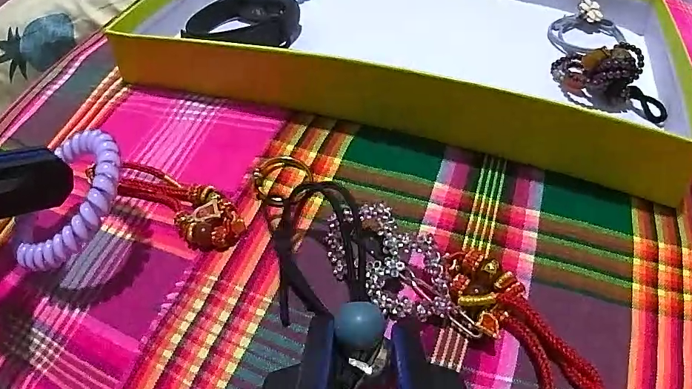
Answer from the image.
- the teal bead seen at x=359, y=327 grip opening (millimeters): 13
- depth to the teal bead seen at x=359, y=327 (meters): 0.11
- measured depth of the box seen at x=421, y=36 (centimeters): 22
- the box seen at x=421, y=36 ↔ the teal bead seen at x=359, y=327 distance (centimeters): 17
